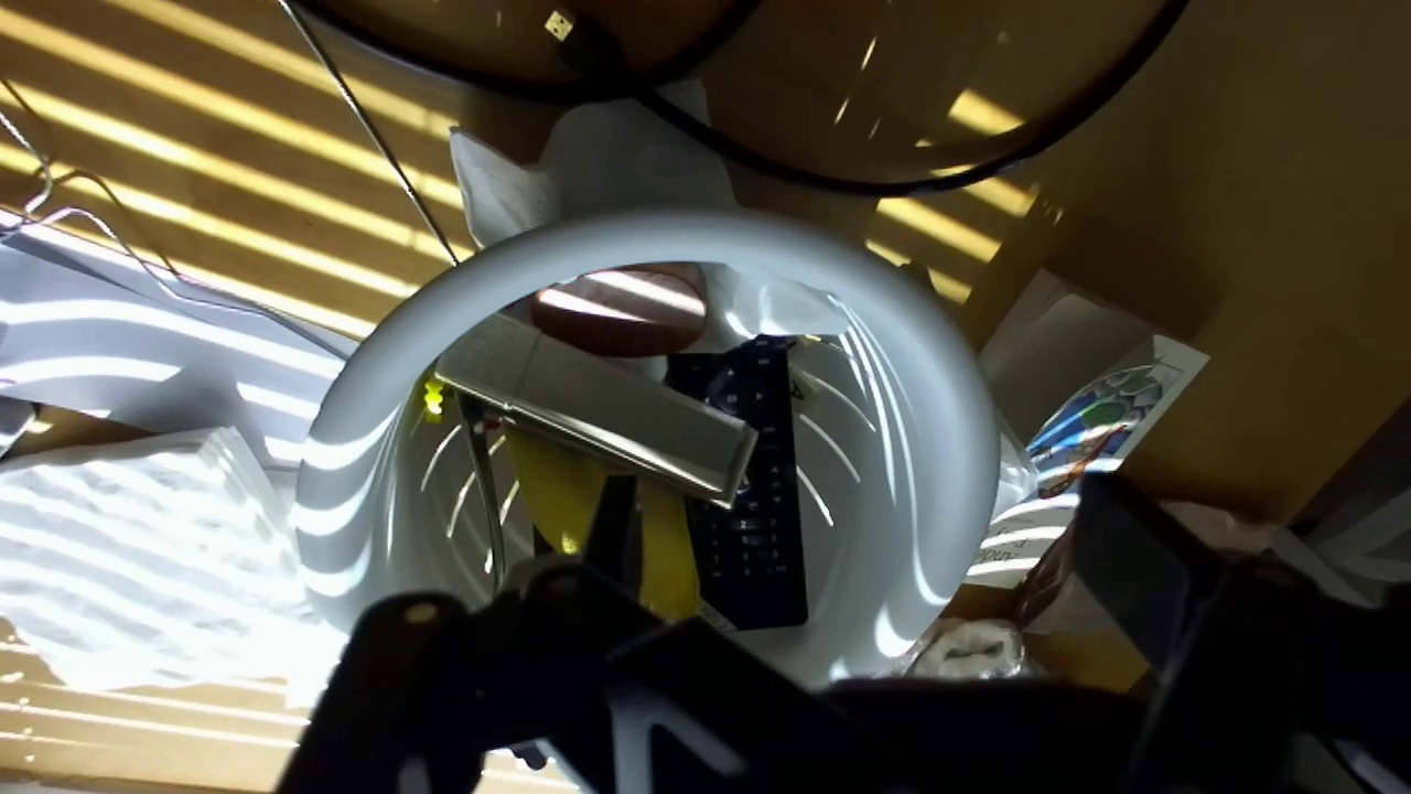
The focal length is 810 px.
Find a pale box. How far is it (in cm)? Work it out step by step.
Position in the image: (606, 401)
Opposite edges: (577, 449), (616, 363)
Apparent size = √((616 - 577)² + (449 - 363)²) = 94 px
Actual size ≈ 3.7 cm
Distance = focal length · actual size / apparent size = 810 · 3.7 / 94 = 31.9 cm
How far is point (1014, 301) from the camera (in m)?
0.470
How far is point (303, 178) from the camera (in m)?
0.368
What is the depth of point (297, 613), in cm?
47.6
